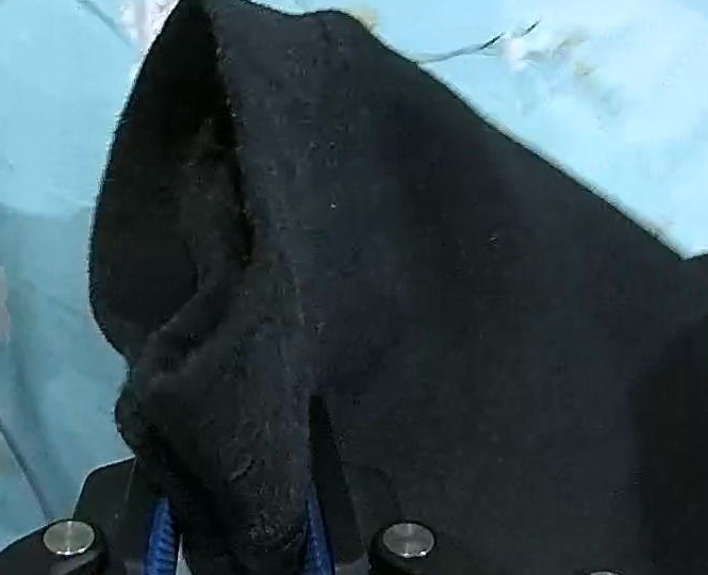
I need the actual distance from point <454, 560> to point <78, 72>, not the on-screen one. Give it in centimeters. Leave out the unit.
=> 24.0
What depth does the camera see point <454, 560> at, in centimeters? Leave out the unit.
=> 7.6
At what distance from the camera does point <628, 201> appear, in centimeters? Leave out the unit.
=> 35.2
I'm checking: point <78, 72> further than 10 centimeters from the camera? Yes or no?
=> yes
